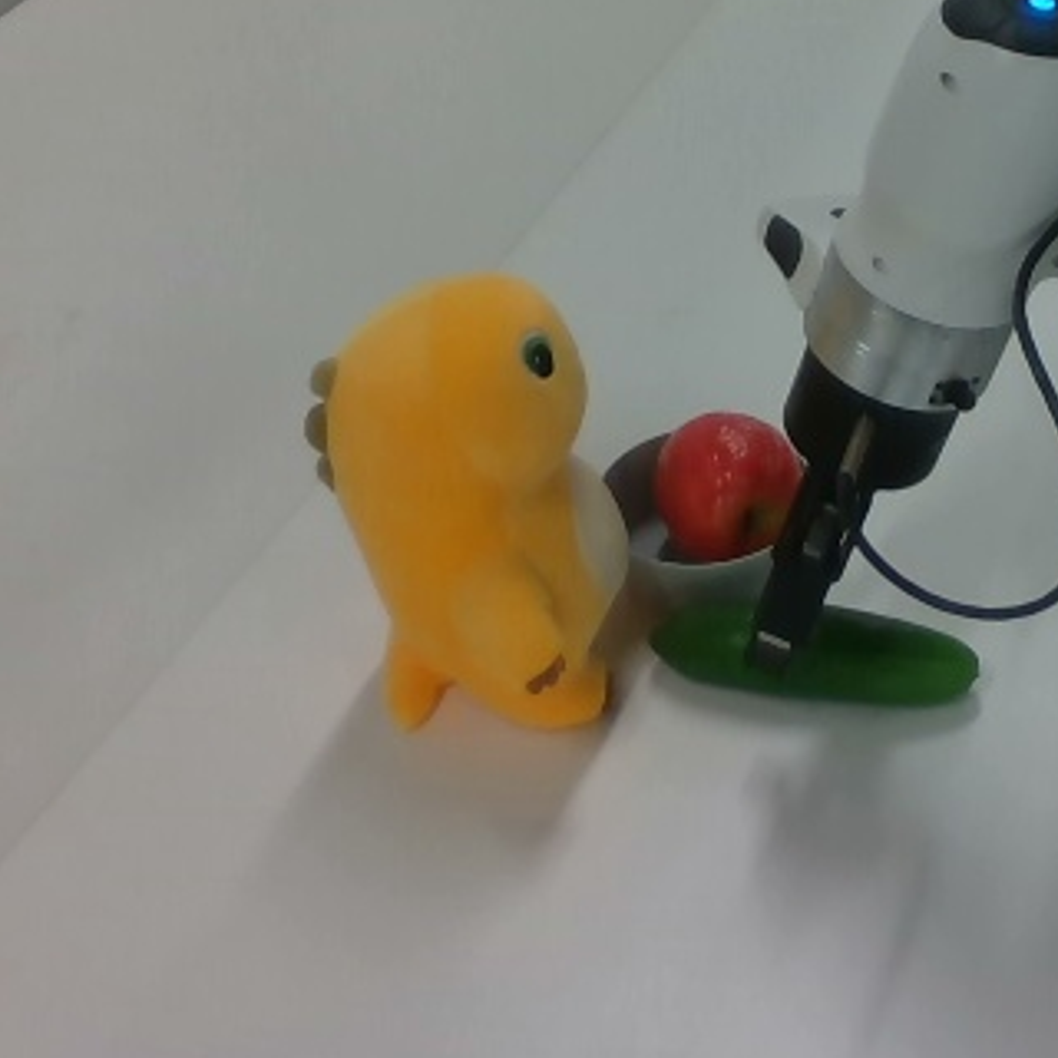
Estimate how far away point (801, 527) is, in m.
0.904
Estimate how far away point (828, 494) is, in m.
0.893
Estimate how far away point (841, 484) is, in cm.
88.8
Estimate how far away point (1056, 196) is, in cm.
79.2
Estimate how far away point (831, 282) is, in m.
0.847
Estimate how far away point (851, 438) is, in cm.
87.3
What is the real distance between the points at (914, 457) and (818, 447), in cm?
4.2
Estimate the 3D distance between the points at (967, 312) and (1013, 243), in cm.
3.8
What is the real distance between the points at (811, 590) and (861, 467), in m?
0.058
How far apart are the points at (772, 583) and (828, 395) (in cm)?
8.9
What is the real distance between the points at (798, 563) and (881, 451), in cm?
6.1
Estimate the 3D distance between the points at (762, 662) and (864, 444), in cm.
13.6
